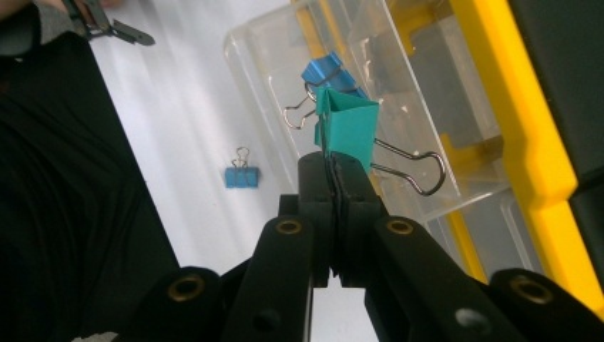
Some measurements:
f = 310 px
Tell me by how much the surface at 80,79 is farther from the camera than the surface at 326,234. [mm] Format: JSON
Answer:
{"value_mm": 380}
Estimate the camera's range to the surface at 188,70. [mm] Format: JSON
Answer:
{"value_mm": 426}
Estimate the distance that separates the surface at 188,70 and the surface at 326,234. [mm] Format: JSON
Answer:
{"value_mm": 408}
